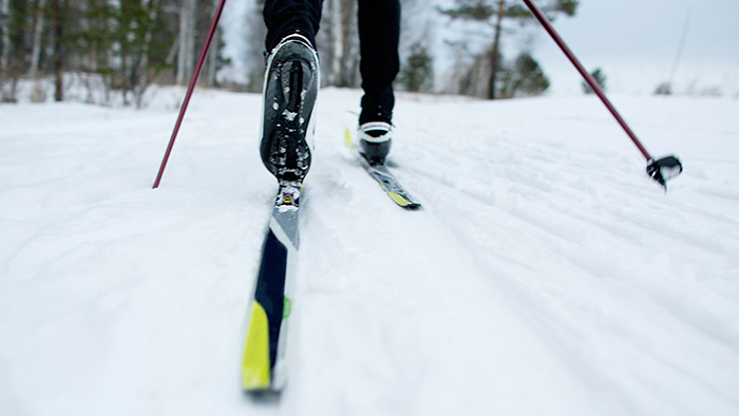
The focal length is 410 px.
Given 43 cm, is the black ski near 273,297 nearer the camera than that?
No
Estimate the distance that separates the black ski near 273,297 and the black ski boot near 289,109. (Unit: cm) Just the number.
44.1
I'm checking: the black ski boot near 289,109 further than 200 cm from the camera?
No
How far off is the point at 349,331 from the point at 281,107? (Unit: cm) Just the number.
52.7
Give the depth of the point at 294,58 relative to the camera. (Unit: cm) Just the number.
86.0
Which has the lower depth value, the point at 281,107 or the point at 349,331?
point at 349,331
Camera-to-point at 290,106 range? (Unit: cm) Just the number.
88.2
